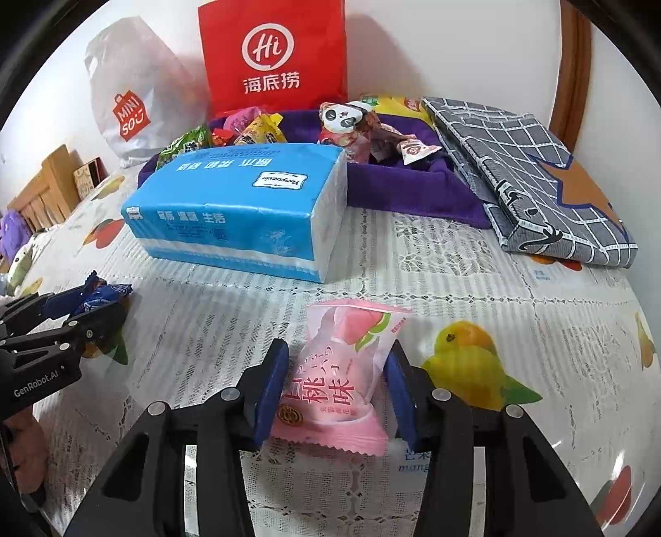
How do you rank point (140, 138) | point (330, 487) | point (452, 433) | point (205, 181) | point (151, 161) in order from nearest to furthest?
point (452, 433)
point (330, 487)
point (205, 181)
point (151, 161)
point (140, 138)

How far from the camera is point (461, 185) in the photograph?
18.4cm

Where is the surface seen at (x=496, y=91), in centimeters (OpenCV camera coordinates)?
(32.5, -38.3, 32.7)

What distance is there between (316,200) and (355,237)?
0.230 ft

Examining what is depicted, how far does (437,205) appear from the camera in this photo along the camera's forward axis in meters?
0.19

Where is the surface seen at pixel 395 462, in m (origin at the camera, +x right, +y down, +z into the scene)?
(0.025, 0.077, 0.086)

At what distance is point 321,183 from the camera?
12.5 cm

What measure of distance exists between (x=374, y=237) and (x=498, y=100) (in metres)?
0.48

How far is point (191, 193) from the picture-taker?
127mm

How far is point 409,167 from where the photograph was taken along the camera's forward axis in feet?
0.68

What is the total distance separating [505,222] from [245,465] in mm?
243

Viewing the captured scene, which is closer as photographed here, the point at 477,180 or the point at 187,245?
the point at 187,245

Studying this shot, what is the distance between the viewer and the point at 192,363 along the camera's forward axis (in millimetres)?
119

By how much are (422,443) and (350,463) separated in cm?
4.5

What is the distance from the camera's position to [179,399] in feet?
0.34

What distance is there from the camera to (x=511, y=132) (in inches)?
11.28

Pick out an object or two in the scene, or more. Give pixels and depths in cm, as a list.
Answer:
- checked cloth (533,174): 23.4 cm
- pink peach snack (343,376): 8.9 cm

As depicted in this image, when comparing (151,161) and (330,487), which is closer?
(330,487)
